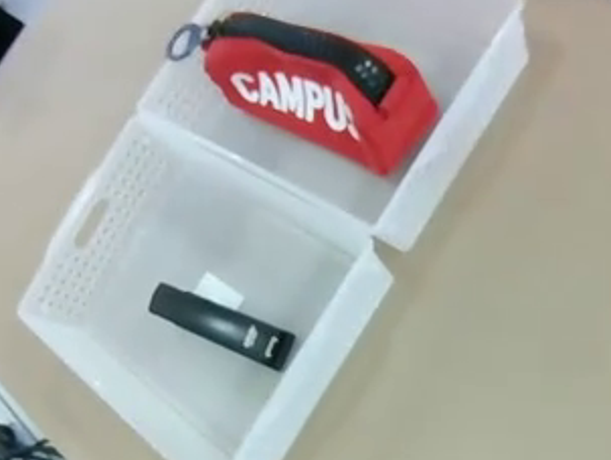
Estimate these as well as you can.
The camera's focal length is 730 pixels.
please estimate depth for the spot at pixel (342, 333)
Reply in plain English.
Roughly 20.7 inches from the viewpoint.
distance from camera to the spot at pixel (460, 130)? Reply in plain English.
The depth is 20.6 inches.
Distance from camera: which is greater, the spot at pixel (304, 65) or the spot at pixel (53, 406)? Reply in plain English.
The spot at pixel (53, 406) sits farther back.
